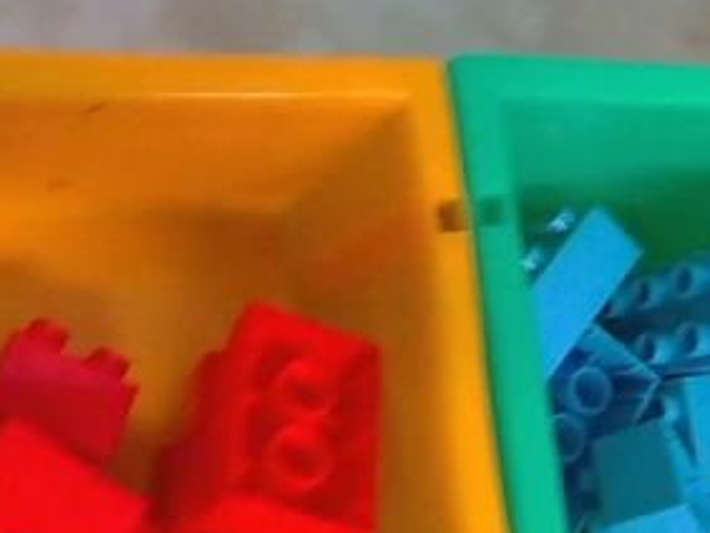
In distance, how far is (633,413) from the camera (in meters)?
0.281

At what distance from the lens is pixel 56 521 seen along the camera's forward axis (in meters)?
0.178

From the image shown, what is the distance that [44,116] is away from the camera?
19.1 cm

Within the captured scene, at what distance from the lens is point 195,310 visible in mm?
264

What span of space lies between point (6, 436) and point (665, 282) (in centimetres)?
19.0

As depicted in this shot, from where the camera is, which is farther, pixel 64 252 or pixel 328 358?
pixel 64 252

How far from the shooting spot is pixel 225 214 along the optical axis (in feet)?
0.893

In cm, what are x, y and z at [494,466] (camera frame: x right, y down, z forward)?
(2.8, 4.1, 20.5)

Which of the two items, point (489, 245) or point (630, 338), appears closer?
point (489, 245)

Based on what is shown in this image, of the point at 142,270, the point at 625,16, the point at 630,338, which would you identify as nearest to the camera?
the point at 142,270

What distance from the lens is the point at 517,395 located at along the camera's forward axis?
208 mm

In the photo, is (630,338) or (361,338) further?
(630,338)

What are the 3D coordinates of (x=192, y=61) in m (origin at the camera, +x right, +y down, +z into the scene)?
(-0.033, -0.041, 0.200)

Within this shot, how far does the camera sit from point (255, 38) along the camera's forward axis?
29.3 cm

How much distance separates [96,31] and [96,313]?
0.261 ft

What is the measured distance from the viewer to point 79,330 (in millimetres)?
250

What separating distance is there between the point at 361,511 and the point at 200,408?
0.045m

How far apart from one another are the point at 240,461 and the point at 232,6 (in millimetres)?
152

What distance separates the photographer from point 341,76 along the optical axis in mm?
212

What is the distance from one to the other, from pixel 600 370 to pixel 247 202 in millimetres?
108

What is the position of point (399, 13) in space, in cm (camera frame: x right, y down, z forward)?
(1.2, -7.6, 31.5)

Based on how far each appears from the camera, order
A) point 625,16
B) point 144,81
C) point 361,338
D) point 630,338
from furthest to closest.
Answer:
1. point 625,16
2. point 630,338
3. point 361,338
4. point 144,81

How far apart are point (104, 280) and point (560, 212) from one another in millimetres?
128
